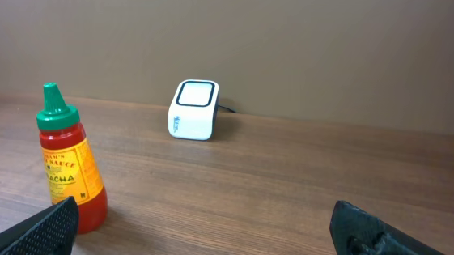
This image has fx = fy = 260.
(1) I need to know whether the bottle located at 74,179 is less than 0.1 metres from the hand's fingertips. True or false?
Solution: false
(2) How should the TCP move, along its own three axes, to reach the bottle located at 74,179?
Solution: left: 0.142 metres, down: 0.109 metres and forward: 0.157 metres
